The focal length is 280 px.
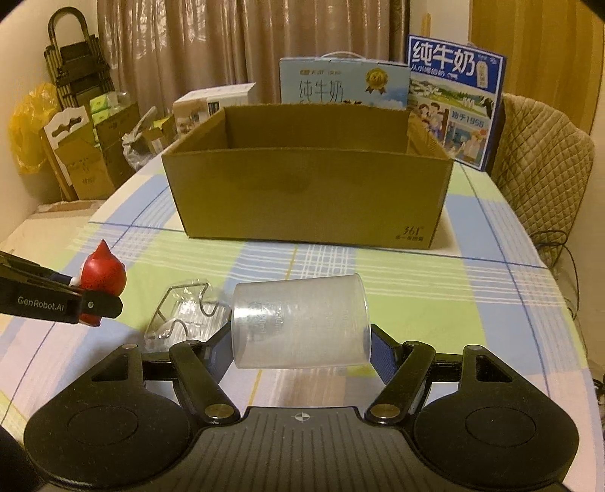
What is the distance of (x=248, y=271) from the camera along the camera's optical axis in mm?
327

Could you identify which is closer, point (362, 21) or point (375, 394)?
point (375, 394)

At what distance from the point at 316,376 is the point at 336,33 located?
1486 millimetres

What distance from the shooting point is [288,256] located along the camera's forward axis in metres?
0.345

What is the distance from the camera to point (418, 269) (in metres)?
0.320

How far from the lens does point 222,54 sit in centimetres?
120.5

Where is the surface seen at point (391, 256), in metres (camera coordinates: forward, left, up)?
(0.339, -0.110, 0.008)

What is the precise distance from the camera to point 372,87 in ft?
1.605

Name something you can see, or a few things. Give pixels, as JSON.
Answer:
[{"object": "clear plastic cup", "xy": [299, 322]}]

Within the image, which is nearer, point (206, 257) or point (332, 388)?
point (332, 388)

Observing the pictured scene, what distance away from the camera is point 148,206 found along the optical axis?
443 millimetres

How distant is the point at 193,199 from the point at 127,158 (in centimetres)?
95.1

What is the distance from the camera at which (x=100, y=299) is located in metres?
0.170

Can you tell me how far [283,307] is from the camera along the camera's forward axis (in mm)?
131

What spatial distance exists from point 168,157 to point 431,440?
13.42 inches

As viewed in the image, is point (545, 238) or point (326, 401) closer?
point (326, 401)

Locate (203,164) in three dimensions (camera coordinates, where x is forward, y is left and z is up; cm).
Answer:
(29.0, 10.9, 10.9)

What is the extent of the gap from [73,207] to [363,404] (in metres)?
1.443
